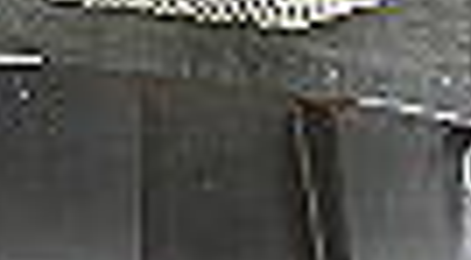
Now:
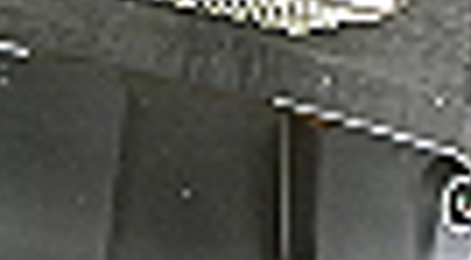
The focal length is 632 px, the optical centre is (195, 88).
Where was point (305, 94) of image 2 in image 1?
[314, 90]
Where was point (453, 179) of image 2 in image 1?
out of view
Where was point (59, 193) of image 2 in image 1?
[87, 194]
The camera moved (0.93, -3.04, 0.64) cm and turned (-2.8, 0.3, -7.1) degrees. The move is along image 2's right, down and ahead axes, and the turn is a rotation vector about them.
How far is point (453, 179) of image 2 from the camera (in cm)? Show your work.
Match in image 1: out of view, so can't triangulate
Depth by eye: about 63.2 cm
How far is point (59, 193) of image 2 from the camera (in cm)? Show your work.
Match in image 1: (87, 194)
Lens distortion: small
With the camera's turn undone = (87, 194) rotated by (2.8, -0.3, 7.1) degrees = (74, 148)
Disparity in y = 148 - 193 = -45 px
Pixels from centre = 148 - 88 = 60 px
Depth = (focal length * move down - pixels from centre * move ahead) / disparity = (632 * (-3.04) - 60 * 0.64) / (-45) = (-1921.28 - 38.4) / (-45) = -1959.68 / (-45) = 43.5 cm
